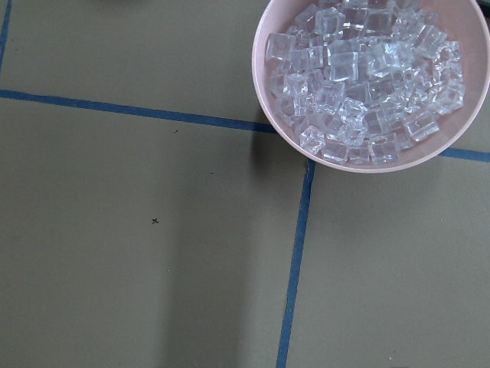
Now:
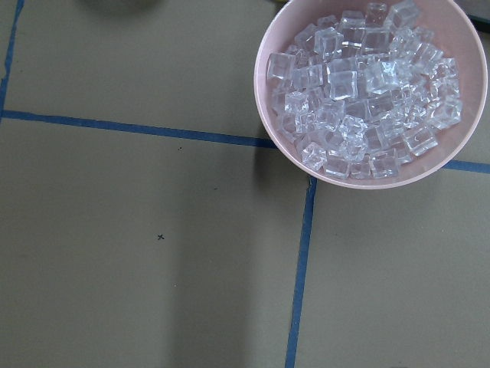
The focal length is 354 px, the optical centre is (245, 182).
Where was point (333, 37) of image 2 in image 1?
[334, 17]
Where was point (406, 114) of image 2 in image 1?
[408, 98]
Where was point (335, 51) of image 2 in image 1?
[336, 33]
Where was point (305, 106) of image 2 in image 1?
[305, 88]
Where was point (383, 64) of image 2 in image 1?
[386, 45]
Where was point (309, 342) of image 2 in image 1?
[303, 329]
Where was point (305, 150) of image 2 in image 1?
[303, 134]
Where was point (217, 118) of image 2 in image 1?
[215, 101]
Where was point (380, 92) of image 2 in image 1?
[381, 75]
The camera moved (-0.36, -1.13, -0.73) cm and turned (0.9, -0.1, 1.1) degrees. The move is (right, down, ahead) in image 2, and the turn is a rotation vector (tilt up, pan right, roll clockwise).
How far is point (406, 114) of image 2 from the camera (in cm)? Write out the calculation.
Match in image 1: (408, 98)
Lens distortion: small
Without the rotation = (408, 98) rotated by (-0.9, 0.1, -1.1) degrees = (407, 101)
Shift in y = 101 - 114 = -13 px
Pixels from centre = 101 - 182 = -81 px
Depth = (focal length * move down - pixels from centre * move ahead) / shift = (354 * (-1.13) - (-81) * (-0.73)) / (-13) = (-400.02 - 59.13) / (-13) = -459.15 / (-13) = 35.3 cm
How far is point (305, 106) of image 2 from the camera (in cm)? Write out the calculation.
Match in image 1: (305, 88)
Lens distortion: small
Without the rotation = (305, 88) rotated by (-0.9, 0.1, -1.1) degrees = (304, 93)
Shift in y = 93 - 106 = -13 px
Pixels from centre = 93 - 182 = -89 px
Depth = (focal length * move down - pixels from centre * move ahead) / shift = (354 * (-1.13) - (-89) * (-0.73)) / (-13) = (-400.02 - 64.97) / (-13) = -464.99 / (-13) = 35.8 cm
